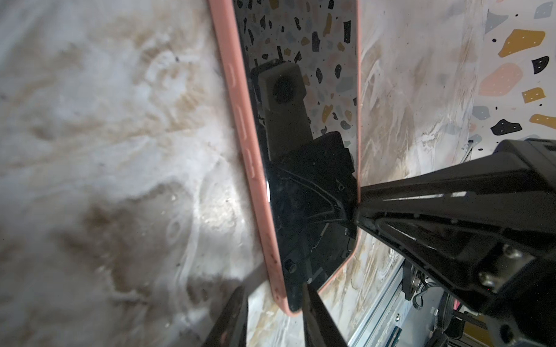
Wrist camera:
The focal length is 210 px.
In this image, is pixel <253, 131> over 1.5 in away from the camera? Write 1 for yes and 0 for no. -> 1
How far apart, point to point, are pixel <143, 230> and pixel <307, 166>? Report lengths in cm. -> It comes to 6.8 cm.
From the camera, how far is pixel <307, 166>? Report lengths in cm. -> Maybe 9.7 cm.
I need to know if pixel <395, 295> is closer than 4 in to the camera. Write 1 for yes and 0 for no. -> 0
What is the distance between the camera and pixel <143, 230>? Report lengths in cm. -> It's 6.4 cm away.
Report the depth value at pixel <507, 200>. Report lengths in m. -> It's about 0.093 m away.
